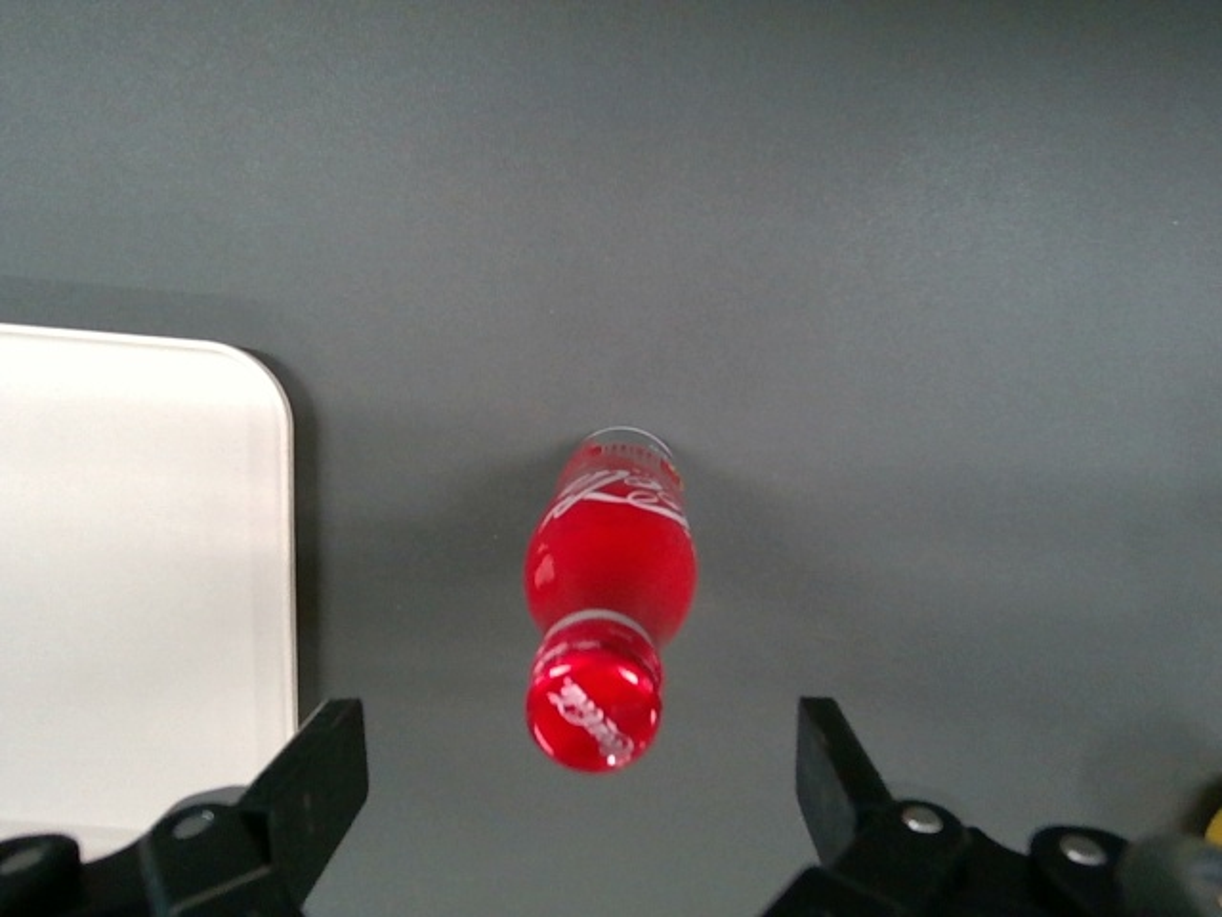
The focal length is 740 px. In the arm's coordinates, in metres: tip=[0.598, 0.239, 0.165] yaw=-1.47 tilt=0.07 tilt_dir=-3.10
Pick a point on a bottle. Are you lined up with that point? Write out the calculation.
Bottle: pixel (608, 608)
Spot straight below the gripper: (573, 712)
Offset right in the picture ≈ 0.006 m
Offset up in the picture ≈ 0.013 m
Picture right, in the arm's axes = (cos(yaw), sin(yaw)) = (cos(-1.47), sin(-1.47)) = (0.101, -0.995)
Picture up, in the arm's axes = (-sin(yaw), cos(yaw)) = (0.995, 0.101)
Move = offset right × picture right + offset up × picture up = 0.006 × (0.101, -0.995) + 0.013 × (0.995, 0.101) = (0.014, -0.005) m
Goal = tip + move = (0.598, 0.239) + (0.014, -0.005) = (0.612, 0.234) m
Distance to move = √(0.014² + (-0.005)²) = 0.015 m
Lined up (within 0.02 m)? 0.015 < 0.02, so yes
